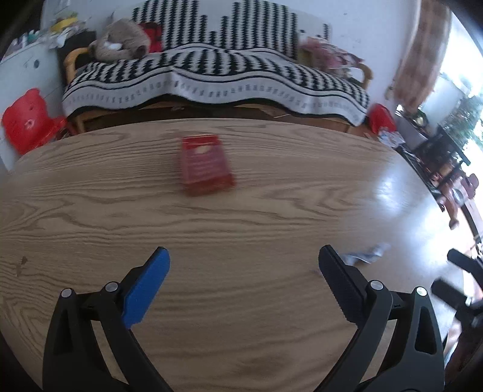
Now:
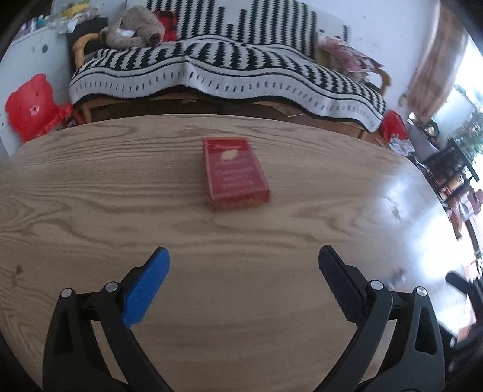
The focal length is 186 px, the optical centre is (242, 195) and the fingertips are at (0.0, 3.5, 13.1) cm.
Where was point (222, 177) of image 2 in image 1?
[194, 167]
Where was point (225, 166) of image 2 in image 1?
[197, 158]
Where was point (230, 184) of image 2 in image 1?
[201, 172]
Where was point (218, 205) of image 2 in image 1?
[193, 191]
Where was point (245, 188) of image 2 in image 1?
[213, 174]
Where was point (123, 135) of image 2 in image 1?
[114, 141]
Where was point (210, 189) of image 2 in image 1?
[184, 178]
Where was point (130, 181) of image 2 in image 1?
[121, 177]
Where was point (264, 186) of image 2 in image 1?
[227, 171]
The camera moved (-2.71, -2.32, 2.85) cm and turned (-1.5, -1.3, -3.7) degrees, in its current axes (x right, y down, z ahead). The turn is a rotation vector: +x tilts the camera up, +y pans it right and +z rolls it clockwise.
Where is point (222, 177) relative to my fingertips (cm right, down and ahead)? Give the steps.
In image 1: (194, 167)
Lens distortion: small
Without the rotation = (194, 167) rotated by (1.5, 1.3, 3.7) degrees = (200, 159)
Disparity in x = 200 - 222 = -22 px
Pixels from centre = 200 - 242 = -42 px
Depth = (focal length * move right - pixels from centre * move ahead) / disparity = (186 * (-2.71) - (-42) * 2.85) / (-22) = (-504.06 - (-119.7)) / (-22) = -384.36 / (-22) = 17.5 cm
Right of the camera = (x - centre x) * depth / focal length = (222 - 242) * 17.5 / 186 = -1.9 cm
Down from the camera = (y - centre y) * depth / focal length = (177 - 195) * 17.5 / 186 = -1.7 cm
From the fingertips = (right, down, depth) - fingertips = (-1.9, -1.7, 17.5) - (0.0, 3.5, 13.1) = (-1.9, -5.2, 4.4) cm
Is that point where the fingertips would close? no
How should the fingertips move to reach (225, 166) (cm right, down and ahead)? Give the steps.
In image 1: (197, 158)
Lens distortion: small
Without the rotation = (197, 158) rotated by (1.5, 1.3, 3.7) degrees = (204, 150)
Disparity in x = 204 - 225 = -21 px
Pixels from centre = 204 - 242 = -38 px
Depth = (focal length * move right - pixels from centre * move ahead) / disparity = (186 * (-2.71) - (-38) * 2.85) / (-21) = (-504.06 - (-108.3)) / (-21) = -395.76 / (-21) = 18.8 cm
Right of the camera = (x - centre x) * depth / focal length = (225 - 242) * 18.8 / 186 = -1.7 cm
Down from the camera = (y - centre y) * depth / focal length = (166 - 195) * 18.8 / 186 = -2.9 cm
From the fingertips = (right, down, depth) - fingertips = (-1.7, -2.9, 18.8) - (0.0, 3.5, 13.1) = (-1.7, -6.4, 5.7) cm
Is that point where the fingertips would close? no
